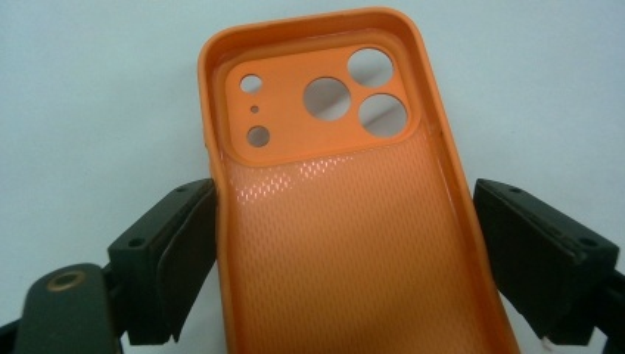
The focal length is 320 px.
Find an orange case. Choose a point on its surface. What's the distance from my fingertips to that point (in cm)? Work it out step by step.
Where the fingertips would meet: at (342, 195), depth ≈ 11.2 cm
Orange case: at (354, 272), depth ≈ 8.3 cm
Ahead = object depth − fingertip depth = 8.3 − 11.2 = -2.9 cm
Right of the fingertips ≈ 0.0 cm
Down from the fingertips ≈ 1.8 cm
Distance = √(ahead² + right² + down²) = √((-2.9)² + 0.0² + 1.8²) = 3.4 cm
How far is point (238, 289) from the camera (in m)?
0.081
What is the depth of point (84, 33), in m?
0.142
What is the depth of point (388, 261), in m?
0.084
